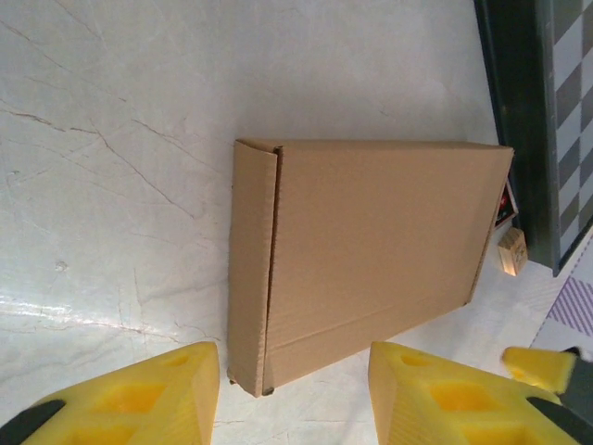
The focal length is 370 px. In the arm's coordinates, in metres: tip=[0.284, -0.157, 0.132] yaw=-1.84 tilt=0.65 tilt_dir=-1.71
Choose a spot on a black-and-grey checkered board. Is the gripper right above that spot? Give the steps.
Black-and-grey checkered board: at (575, 64)
Where the gripper would land: (151, 228)
Offset right in the image ~ 0.326 m
Offset up in the image ~ 0.078 m
Image right, in the arm's axes = (cos(yaw), sin(yaw)) = (cos(-1.84), sin(-1.84)) = (-0.266, -0.964)
Image up, in the arm's axes = (-sin(yaw), cos(yaw)) = (0.964, -0.266)
Move = offset right * image right + offset up * image up = 0.326 * (-0.266, -0.964) + 0.078 * (0.964, -0.266) = (-0.012, -0.335) m
Goal = tip + move = (0.284, -0.157) + (-0.012, -0.335) = (0.272, -0.492) m
Distance to move = sqrt((-0.012)**2 + (-0.335)**2) = 0.335 m
Lined up (within 0.02 m)? 0.335 >= 0.02, so no
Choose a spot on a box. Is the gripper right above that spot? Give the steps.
Box: at (359, 236)
Where the gripper would land: (151, 228)
Offset right in the image ~ 0.100 m
Offset up in the image ~ -0.016 m
Image right, in the arm's axes = (cos(yaw), sin(yaw)) = (cos(-1.84), sin(-1.84)) = (-0.266, -0.964)
Image up, in the arm's axes = (-sin(yaw), cos(yaw)) = (0.964, -0.266)
Move = offset right * image right + offset up * image up = 0.100 * (-0.266, -0.964) + (-0.016) * (0.964, -0.266) = (-0.042, -0.092) m
Goal = tip + move = (0.284, -0.157) + (-0.042, -0.092) = (0.242, -0.249) m
Distance to move = sqrt((-0.042)**2 + (-0.092)**2) = 0.101 m
Lined up (within 0.02 m)? 0.101 >= 0.02, so no
